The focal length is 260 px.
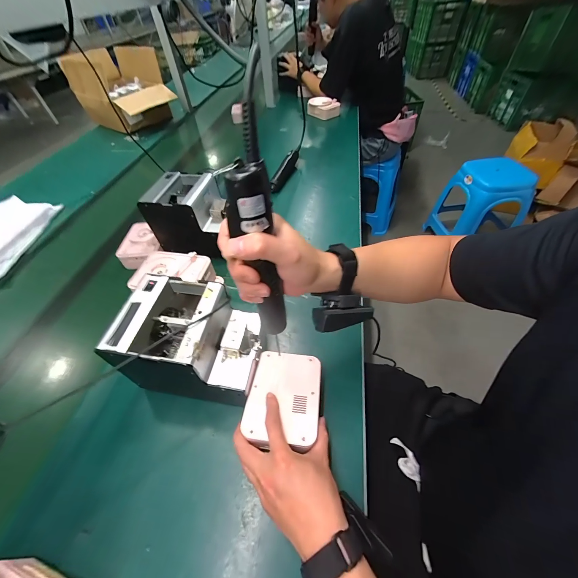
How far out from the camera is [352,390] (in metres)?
0.46

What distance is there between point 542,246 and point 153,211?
0.61 meters

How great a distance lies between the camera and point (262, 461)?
30.4 centimetres

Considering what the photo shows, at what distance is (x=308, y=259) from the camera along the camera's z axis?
0.26 meters

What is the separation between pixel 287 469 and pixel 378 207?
5.327ft

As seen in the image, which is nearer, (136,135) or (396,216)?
(136,135)

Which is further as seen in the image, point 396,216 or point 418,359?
point 396,216

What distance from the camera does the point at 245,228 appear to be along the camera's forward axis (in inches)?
8.90

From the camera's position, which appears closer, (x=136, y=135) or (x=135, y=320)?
(x=135, y=320)

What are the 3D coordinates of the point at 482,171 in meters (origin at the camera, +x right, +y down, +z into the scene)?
(0.973, -0.593, 1.311)

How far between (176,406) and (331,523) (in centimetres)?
26.9

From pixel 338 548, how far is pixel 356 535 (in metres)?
0.03

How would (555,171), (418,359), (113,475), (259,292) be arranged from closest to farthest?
(259,292)
(113,475)
(418,359)
(555,171)

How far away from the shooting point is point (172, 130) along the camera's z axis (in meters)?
1.23

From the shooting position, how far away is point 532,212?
1592mm

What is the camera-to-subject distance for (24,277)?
2.031 feet

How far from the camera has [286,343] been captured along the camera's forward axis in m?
0.47

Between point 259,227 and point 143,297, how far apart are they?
0.23 metres

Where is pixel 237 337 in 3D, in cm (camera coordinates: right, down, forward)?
(-7.3, 6.9, 36.8)

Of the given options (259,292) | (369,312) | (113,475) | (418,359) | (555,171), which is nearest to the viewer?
(259,292)

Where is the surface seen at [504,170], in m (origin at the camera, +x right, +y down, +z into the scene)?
(1.069, -0.590, 1.297)

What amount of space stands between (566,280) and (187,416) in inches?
18.76

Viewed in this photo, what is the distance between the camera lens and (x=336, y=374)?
46.1 cm
